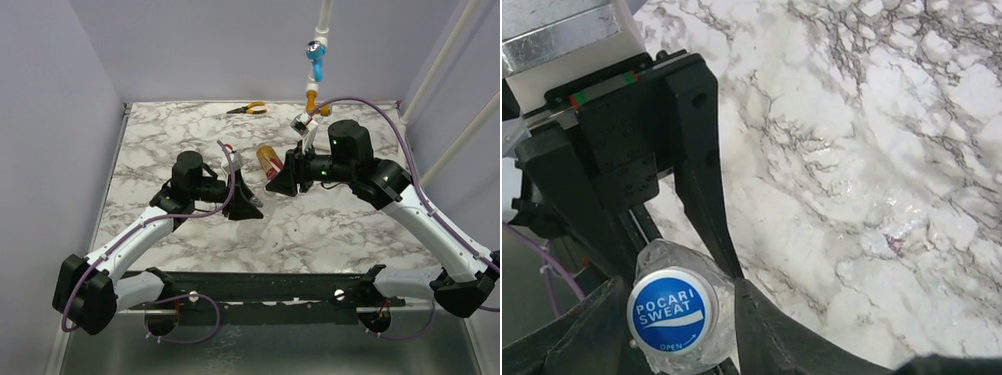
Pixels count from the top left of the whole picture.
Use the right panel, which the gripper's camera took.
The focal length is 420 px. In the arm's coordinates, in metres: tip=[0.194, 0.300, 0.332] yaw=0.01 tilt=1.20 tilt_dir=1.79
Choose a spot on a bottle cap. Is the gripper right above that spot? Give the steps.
Bottle cap: at (672, 310)
Spot straight below the gripper: (677, 288)
Offset right in the picture: about 0.003 m
Offset up in the picture: about -0.009 m
Picture right, in the arm's axes = (cos(yaw), sin(yaw)) = (cos(0.01), sin(0.01)) = (1.000, 0.010)
Picture up, in the arm's axes = (-sin(yaw), cos(yaw)) = (-0.010, 1.000)
Move = offset right * picture right + offset up * picture up = 0.003 * (1.000, 0.010) + (-0.009) * (-0.010, 1.000) = (0.003, -0.009) m
Goal = tip + move = (0.194, 0.300) + (0.003, -0.009) = (0.197, 0.291) m
Length of the move = sqrt(0.003^2 + (-0.009)^2) = 0.009 m
Lined up (within 0.02 m)? 0.009 < 0.02, so yes
